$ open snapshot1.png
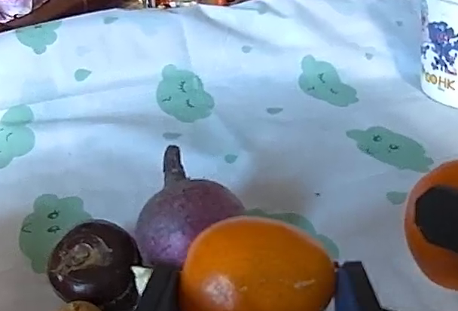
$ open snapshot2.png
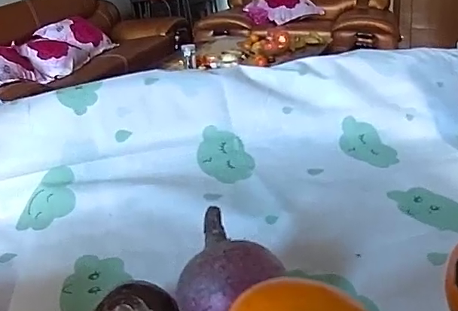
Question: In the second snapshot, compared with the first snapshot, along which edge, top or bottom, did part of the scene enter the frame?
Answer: Top.

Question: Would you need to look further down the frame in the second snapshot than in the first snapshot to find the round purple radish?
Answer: Yes.

